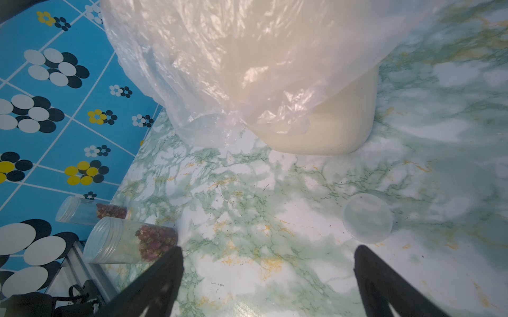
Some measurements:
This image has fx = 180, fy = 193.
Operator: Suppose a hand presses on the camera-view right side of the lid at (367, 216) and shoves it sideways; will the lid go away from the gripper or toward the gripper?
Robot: Toward the gripper
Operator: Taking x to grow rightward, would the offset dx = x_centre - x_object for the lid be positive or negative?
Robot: Negative
